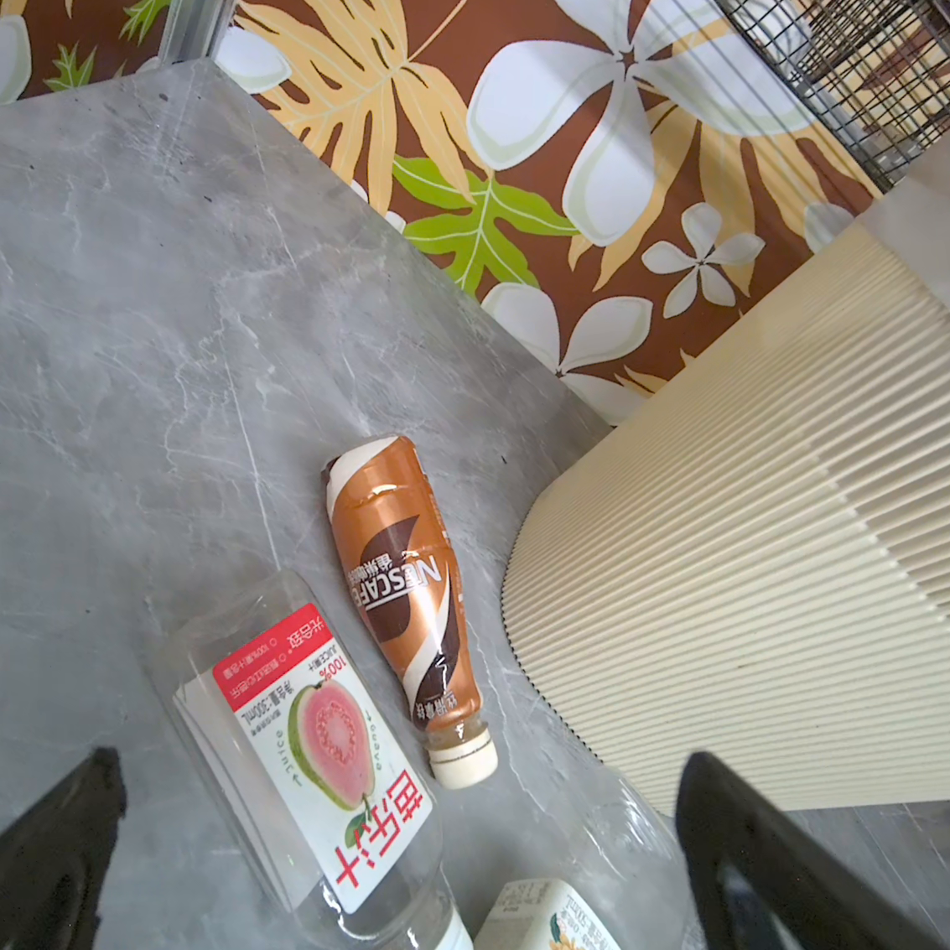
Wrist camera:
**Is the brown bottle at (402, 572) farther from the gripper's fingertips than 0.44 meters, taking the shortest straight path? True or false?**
False.

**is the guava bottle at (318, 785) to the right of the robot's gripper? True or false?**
False.

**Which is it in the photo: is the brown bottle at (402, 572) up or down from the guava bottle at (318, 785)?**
up

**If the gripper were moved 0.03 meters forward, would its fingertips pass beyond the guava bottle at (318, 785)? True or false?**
False.

